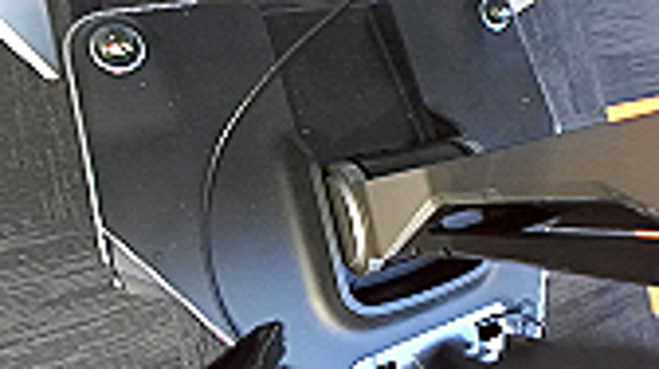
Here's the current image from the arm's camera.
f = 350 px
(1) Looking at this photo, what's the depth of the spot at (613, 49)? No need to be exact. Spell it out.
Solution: One hundred six centimetres.
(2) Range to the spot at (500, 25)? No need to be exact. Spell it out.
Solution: Fifty-six centimetres.
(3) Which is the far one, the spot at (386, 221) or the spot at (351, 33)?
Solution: The spot at (351, 33).
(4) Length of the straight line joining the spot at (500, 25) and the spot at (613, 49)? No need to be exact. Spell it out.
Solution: Eighty centimetres.
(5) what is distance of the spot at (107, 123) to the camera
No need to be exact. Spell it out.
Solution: Thirty-seven centimetres.
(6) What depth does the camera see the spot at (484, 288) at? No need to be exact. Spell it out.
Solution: Forty-seven centimetres.
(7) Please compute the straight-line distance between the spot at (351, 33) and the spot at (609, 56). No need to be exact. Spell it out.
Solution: Ninety-nine centimetres.
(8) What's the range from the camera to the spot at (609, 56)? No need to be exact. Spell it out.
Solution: One hundred six centimetres.
